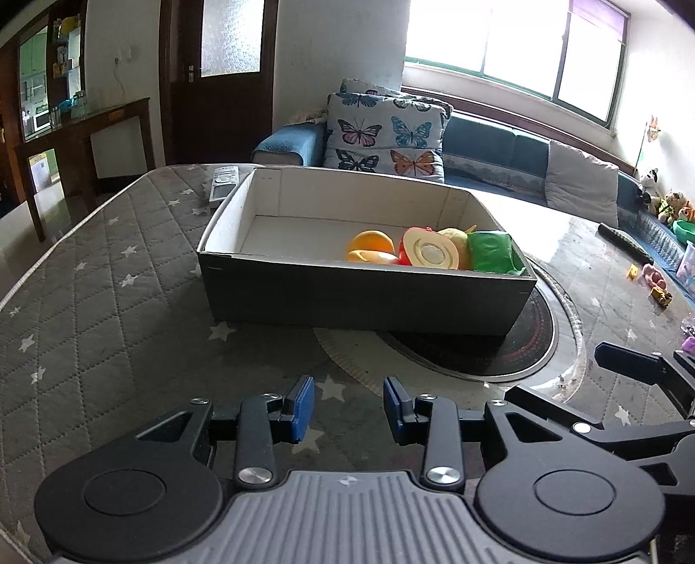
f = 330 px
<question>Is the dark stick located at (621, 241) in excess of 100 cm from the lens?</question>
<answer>no</answer>
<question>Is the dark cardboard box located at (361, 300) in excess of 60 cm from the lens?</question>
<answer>no</answer>
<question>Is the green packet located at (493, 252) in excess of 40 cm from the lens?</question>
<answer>no</answer>
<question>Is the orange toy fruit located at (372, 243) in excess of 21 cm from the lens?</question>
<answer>yes</answer>
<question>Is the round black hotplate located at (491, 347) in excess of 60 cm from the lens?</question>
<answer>no</answer>
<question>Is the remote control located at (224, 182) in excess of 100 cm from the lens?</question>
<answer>no</answer>
